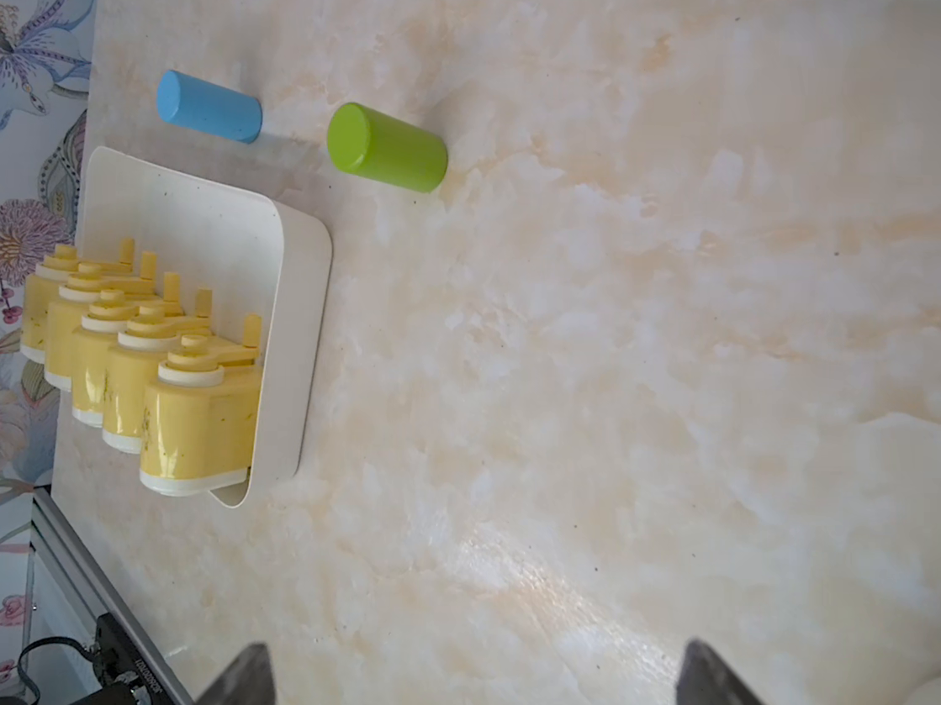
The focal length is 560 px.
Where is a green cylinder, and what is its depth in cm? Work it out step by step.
Pixel: (377, 147)
Edges: (328, 128), (445, 173)
Size in the image = sqrt((445 - 328)^2 + (173 - 128)^2) = 125 px
True size: about 6.0 cm
Distance = focal length * true size / size in the image = 560 * 6.0 / 125 = 26.9 cm
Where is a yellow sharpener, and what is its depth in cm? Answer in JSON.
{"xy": [198, 431], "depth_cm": 33.3}
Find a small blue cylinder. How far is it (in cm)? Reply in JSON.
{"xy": [198, 105], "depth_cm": 35.3}
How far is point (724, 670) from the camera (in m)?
0.094
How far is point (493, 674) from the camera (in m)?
0.295
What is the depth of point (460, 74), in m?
0.291
